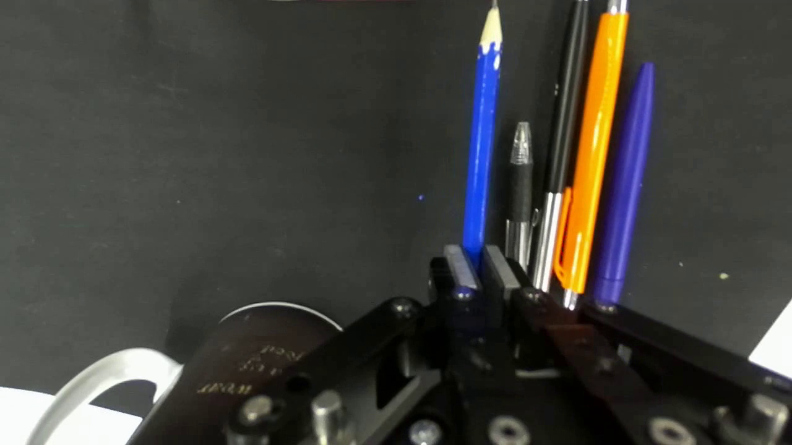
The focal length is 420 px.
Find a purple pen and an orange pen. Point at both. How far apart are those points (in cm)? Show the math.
Purple pen: pixel (628, 180), depth: about 17.1 cm
Orange pen: pixel (594, 155), depth: about 16.8 cm
Difference across the image: about 1.8 cm
Depth difference = 17.1 - 16.8 = 0.3 cm
Distance = sqrt(difference across the image^2 + depth difference^2) = sqrt(1.8^2 + 0.3^2) = 1.8 cm
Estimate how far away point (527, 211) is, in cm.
17.9
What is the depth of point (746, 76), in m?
0.164
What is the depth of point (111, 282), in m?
0.210
